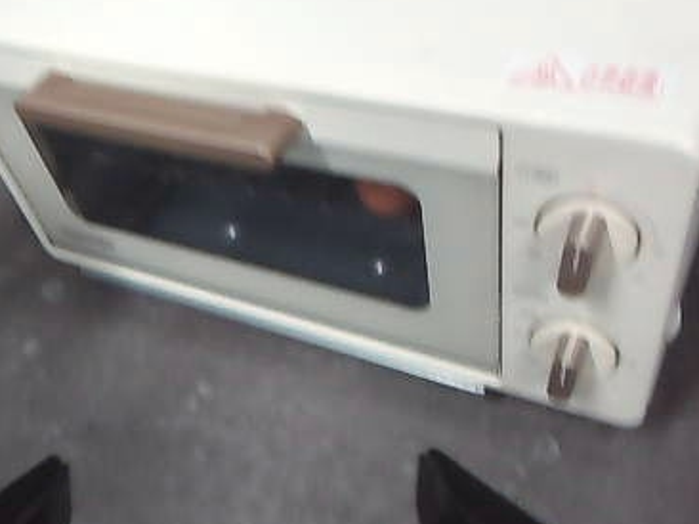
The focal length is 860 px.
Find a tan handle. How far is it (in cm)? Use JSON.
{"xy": [228, 134], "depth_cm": 34.2}
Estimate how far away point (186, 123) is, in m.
0.353
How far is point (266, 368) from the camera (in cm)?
49.9
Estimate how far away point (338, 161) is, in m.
0.356
